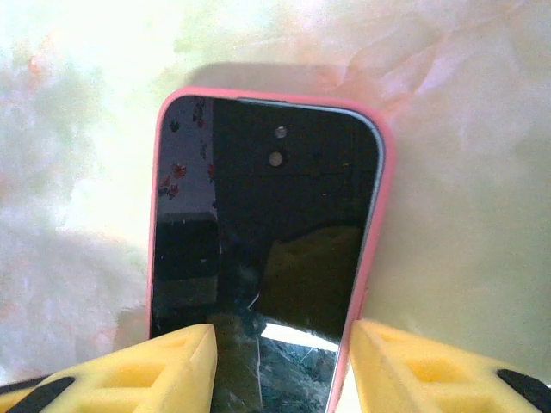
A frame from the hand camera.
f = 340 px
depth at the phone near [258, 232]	9.7 cm
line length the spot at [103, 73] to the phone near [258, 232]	9.5 cm
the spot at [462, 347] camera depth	9.2 cm
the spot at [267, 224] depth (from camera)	9.6 cm
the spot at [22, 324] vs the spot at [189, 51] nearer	The spot at [189, 51]
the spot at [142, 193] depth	13.3 cm
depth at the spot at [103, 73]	13.2 cm
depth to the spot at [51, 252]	16.3 cm
